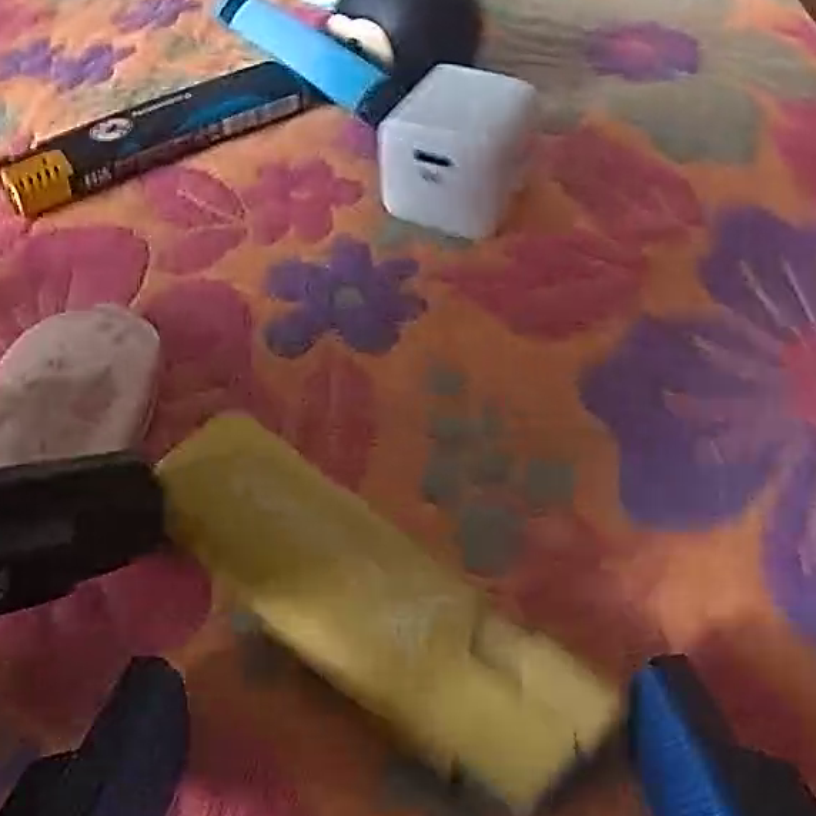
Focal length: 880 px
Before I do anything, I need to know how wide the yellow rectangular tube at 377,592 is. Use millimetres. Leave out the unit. 23
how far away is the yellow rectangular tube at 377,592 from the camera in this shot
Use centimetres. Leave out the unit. 11.8
